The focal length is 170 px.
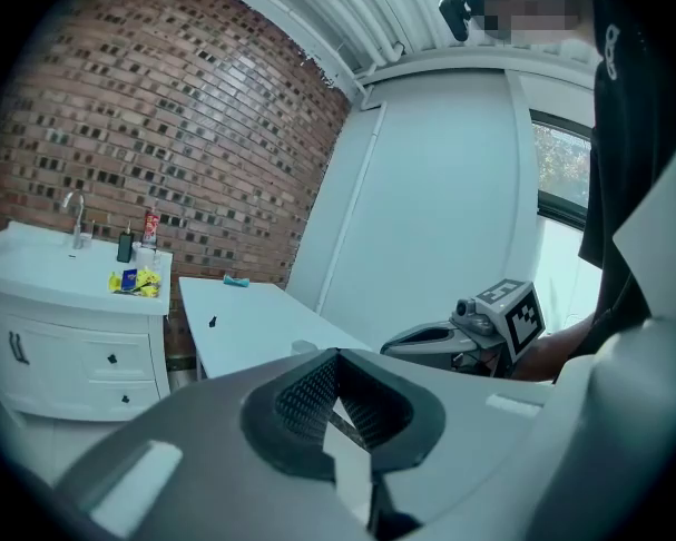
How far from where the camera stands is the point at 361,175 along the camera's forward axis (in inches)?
41.08

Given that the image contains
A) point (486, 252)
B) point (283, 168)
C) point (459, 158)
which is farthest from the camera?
point (283, 168)

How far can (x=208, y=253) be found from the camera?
2.756 feet

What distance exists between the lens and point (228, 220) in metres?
0.87

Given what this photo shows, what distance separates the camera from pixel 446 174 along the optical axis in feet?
2.42

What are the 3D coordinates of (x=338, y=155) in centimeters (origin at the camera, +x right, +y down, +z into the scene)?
(-0.1, -95.3, 122.6)

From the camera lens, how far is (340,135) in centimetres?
125.0

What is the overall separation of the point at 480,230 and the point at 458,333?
0.73 m

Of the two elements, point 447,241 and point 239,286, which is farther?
point 239,286

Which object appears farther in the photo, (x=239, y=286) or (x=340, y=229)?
(x=340, y=229)

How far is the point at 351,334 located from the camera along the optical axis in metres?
0.96

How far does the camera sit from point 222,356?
362 millimetres

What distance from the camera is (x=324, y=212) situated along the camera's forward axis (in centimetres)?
122.3

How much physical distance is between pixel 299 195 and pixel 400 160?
74.4 centimetres

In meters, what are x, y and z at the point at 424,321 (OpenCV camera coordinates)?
(0.418, 0.245, 0.740)

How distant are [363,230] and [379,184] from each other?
0.32 m

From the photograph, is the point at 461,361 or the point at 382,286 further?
the point at 382,286

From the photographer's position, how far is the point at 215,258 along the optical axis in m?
0.88

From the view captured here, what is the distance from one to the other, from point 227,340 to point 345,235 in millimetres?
868

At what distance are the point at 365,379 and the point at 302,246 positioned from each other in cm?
129.7

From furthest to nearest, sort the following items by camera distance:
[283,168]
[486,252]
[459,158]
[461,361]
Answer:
[283,168] → [459,158] → [486,252] → [461,361]

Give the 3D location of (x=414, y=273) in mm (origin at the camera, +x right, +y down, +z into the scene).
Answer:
(386, 14, 800)

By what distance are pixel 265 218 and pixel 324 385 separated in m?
1.15
